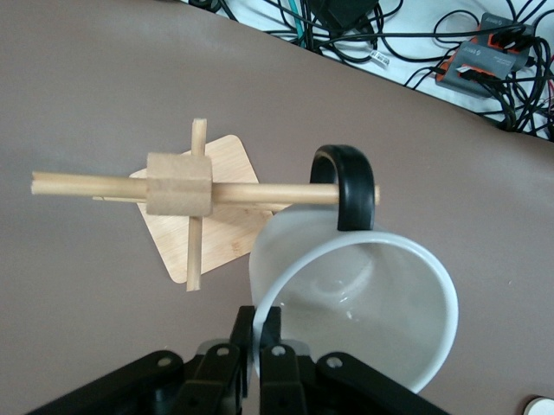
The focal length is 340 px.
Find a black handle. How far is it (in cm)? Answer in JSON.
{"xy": [344, 186], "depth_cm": 14.0}
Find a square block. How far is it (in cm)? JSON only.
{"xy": [179, 182], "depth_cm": 13.5}
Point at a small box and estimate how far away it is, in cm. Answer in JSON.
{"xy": [485, 61], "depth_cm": 50.3}
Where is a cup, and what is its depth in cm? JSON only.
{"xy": [363, 294], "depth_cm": 20.3}
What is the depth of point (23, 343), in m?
0.426
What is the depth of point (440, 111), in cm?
53.1
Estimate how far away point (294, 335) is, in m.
0.199
